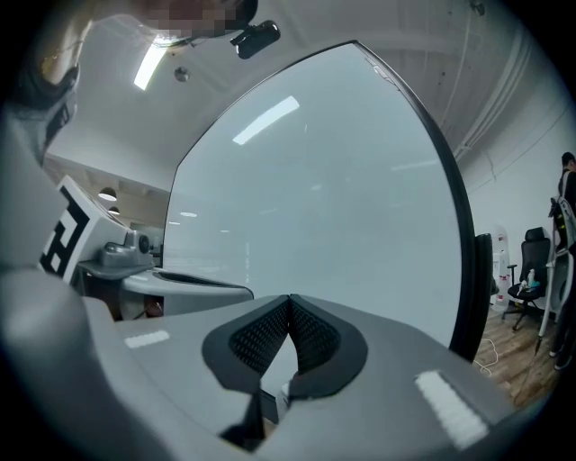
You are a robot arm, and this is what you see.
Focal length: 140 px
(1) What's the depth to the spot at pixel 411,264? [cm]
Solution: 11.9
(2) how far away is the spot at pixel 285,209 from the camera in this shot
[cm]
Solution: 22.5
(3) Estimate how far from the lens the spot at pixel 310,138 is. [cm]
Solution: 21.7
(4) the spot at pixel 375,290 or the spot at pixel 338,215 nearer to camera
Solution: spot at pixel 375,290
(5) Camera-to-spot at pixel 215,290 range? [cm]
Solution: 9.0
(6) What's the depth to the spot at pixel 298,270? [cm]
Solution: 19.8
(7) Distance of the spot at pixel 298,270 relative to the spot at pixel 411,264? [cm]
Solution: 14.8
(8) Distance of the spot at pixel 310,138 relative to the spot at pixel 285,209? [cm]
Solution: 13.7
